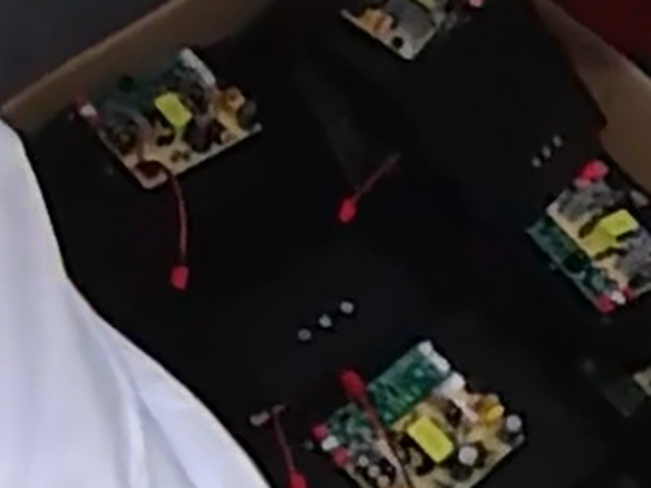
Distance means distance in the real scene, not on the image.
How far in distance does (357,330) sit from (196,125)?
189 mm

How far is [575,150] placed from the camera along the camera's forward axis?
42.88 inches

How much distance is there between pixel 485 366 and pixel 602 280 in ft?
0.46

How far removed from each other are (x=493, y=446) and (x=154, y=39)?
0.39 meters

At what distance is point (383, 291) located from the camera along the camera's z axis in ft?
3.16

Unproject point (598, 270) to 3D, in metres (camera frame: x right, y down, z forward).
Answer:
(0.192, 0.019, 1.044)

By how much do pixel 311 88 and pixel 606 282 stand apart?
250 mm

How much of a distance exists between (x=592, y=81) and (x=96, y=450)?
2.812 feet

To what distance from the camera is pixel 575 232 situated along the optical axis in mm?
1058

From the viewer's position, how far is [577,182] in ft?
3.53

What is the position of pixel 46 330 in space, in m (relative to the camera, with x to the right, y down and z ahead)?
(-0.058, 0.018, 0.303)

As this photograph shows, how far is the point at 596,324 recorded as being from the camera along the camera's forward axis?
3.415 ft

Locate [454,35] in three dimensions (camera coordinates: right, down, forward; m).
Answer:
(0.095, -0.153, 1.086)

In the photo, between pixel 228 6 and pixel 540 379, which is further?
pixel 228 6

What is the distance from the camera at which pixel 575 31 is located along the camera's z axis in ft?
3.67

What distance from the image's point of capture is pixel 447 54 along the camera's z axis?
1.07 meters

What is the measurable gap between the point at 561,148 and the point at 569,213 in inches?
2.00

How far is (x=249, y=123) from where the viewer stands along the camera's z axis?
104.6cm

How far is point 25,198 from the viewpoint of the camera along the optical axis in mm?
298

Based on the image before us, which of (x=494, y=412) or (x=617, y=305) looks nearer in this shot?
(x=494, y=412)
